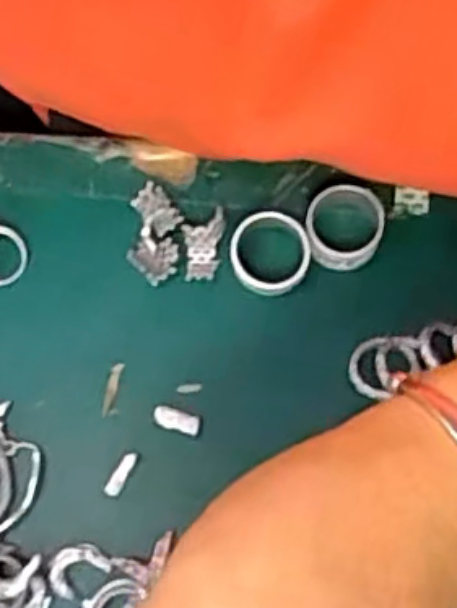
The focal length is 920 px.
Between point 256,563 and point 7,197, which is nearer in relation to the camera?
point 256,563

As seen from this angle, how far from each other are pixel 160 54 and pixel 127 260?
102 mm

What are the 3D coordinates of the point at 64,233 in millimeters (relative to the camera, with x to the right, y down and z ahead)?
(-60, -26, 341)

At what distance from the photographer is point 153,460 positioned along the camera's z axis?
0.32 metres

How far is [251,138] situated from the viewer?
0.903 ft

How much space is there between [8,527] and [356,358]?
130 mm

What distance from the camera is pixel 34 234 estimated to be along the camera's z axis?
1.119ft

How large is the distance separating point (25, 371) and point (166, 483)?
0.06m

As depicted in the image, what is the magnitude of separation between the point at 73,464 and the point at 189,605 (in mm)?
129

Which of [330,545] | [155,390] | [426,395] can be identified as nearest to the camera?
[330,545]

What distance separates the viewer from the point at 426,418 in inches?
8.60

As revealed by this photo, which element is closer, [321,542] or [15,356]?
[321,542]

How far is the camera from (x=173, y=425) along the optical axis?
1.055 feet

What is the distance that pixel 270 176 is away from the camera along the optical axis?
1.121ft

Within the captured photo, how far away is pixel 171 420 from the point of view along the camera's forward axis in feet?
1.06

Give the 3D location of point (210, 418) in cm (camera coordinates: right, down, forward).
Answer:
(-0.6, 3.9, 32.4)

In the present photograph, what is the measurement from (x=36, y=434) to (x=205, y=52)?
0.15m

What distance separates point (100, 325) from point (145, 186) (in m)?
0.05

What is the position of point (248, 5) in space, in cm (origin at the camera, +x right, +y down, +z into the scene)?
(0.5, -7.6, 23.0)

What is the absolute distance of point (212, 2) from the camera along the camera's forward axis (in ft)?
0.76

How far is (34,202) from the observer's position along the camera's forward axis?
1.129ft

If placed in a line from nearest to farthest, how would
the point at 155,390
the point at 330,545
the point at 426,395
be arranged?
the point at 330,545 → the point at 426,395 → the point at 155,390

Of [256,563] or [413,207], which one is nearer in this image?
[256,563]
